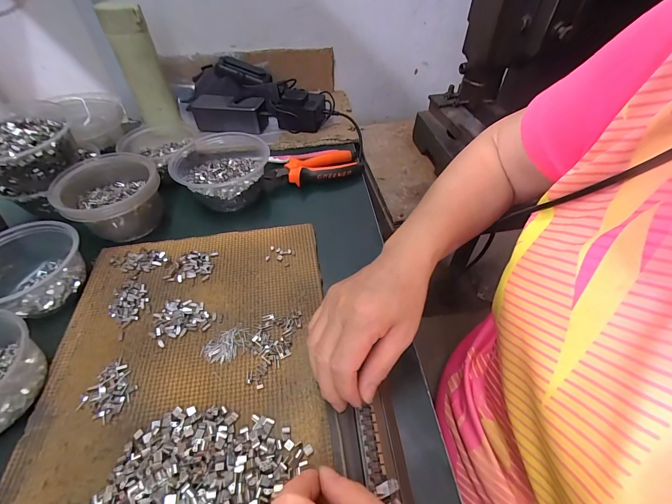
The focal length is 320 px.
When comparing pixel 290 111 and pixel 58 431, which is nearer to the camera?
pixel 58 431

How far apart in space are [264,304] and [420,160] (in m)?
0.385

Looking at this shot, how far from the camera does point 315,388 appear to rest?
0.283m

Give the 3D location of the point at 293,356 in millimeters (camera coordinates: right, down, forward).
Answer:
(-40, 100, 302)

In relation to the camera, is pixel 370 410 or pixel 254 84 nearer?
pixel 370 410

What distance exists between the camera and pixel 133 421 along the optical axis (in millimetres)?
269

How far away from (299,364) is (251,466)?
3.40 inches

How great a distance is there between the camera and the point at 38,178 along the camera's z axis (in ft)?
1.291

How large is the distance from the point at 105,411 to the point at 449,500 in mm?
287

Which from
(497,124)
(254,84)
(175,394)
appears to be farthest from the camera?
(254,84)

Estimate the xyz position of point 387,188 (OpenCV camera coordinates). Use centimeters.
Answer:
(8.3, -10.3, 51.5)

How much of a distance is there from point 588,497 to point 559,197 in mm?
187

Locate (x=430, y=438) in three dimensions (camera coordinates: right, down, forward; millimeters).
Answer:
(78, 154, 262)

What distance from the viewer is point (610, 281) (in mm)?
179

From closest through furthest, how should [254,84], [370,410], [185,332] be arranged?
[370,410] → [185,332] → [254,84]

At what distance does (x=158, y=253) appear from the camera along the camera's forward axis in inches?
15.25

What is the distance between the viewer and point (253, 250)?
15.51 inches

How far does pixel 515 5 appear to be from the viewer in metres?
0.354

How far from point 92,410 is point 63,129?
34.9 centimetres

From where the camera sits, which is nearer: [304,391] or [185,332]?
[304,391]

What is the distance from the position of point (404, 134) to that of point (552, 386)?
53.7cm

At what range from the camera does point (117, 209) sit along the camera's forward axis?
36.6cm

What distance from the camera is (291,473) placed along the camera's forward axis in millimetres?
237
